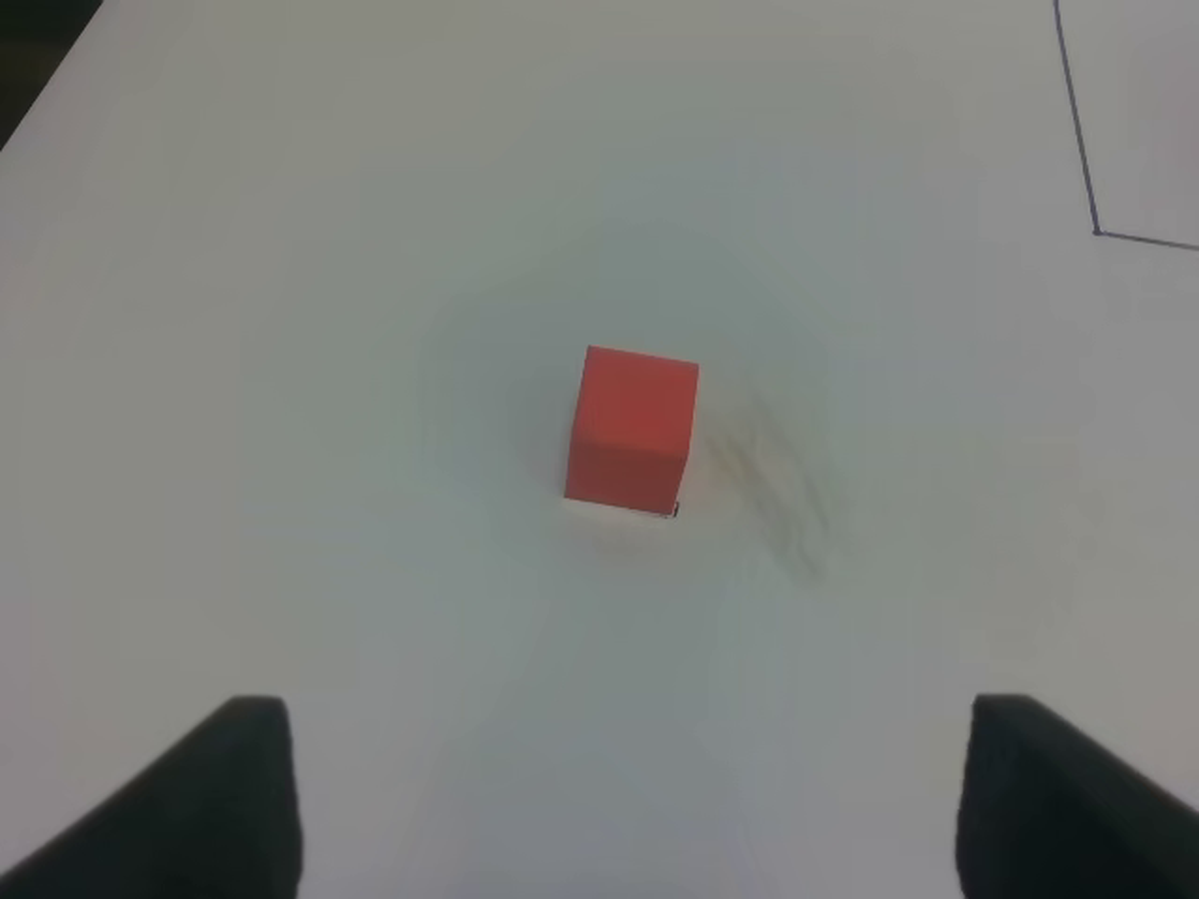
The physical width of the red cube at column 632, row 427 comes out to 0.038 meters.
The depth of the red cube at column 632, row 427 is 0.361 meters.
